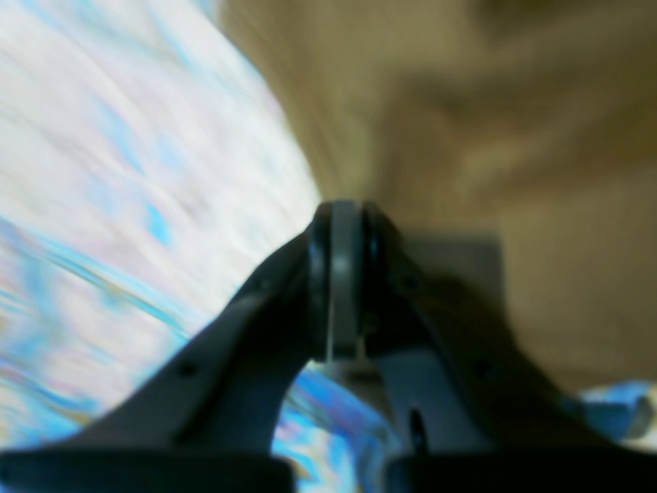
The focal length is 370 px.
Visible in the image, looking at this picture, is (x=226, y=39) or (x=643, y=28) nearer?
(x=643, y=28)

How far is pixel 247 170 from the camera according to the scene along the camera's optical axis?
169 mm

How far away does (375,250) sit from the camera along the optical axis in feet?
0.31

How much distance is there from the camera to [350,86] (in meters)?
0.15

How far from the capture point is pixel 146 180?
0.610 ft

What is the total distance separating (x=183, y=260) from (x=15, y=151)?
120 mm

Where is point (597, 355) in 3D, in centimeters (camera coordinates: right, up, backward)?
(10.2, -4.1, -13.4)

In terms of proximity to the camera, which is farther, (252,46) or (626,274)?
(252,46)

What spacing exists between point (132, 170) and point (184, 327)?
8.1 centimetres

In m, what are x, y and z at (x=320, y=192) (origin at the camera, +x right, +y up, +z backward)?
(-0.003, 0.023, -0.158)

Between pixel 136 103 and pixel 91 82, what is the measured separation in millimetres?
29

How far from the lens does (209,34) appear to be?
0.550 ft

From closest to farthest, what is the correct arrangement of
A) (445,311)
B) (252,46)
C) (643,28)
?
(445,311) → (643,28) → (252,46)

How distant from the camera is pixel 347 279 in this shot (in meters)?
0.09

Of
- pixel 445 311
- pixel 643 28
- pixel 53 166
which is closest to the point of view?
pixel 445 311

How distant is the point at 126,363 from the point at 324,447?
0.370 feet

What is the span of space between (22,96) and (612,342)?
30.2 centimetres

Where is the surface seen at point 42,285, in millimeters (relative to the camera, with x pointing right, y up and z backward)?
(-158, -22, -213)

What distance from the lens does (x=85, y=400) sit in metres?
0.21

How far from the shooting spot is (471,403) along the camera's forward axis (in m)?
0.06

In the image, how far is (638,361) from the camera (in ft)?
0.43

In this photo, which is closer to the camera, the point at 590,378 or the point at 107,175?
the point at 590,378

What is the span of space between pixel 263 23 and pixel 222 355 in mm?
148
